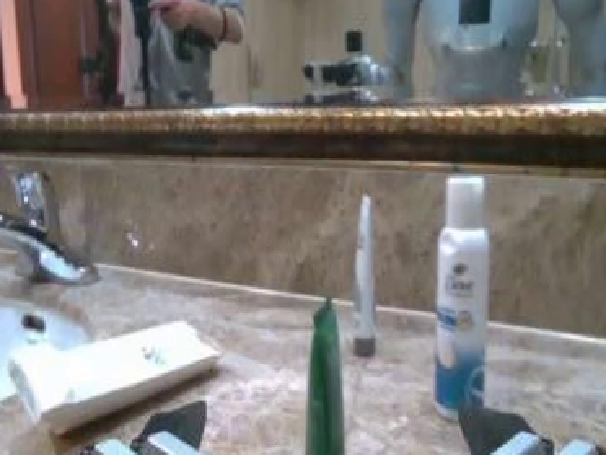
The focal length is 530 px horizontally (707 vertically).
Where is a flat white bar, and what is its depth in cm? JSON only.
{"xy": [114, 372], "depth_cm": 41.2}
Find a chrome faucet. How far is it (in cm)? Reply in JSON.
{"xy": [25, 224], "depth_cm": 70.5}
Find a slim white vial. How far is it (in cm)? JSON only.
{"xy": [365, 278], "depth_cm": 50.2}
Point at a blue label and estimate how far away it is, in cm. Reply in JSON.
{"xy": [463, 294], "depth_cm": 39.3}
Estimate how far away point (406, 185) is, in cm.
59.9
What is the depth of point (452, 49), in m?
1.299
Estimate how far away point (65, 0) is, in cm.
243.8
